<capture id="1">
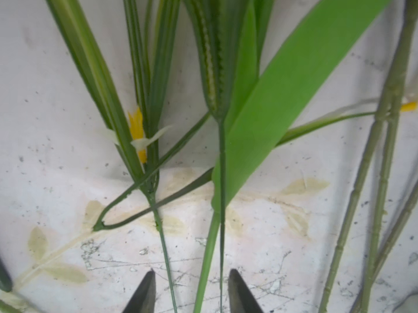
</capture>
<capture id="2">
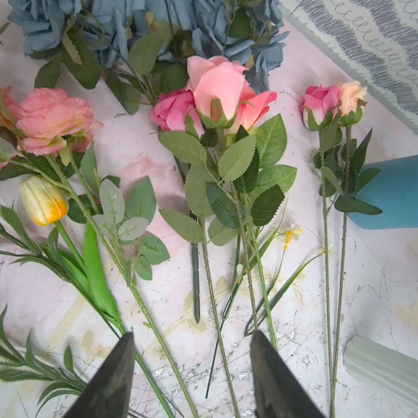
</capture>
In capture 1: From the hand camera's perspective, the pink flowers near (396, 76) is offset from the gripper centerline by 8 cm up.
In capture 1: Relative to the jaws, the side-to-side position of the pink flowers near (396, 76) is 10 cm to the right.
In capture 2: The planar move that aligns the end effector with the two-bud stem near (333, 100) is 19 cm to the right and 6 cm up.
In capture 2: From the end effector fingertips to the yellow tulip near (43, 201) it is 19 cm.
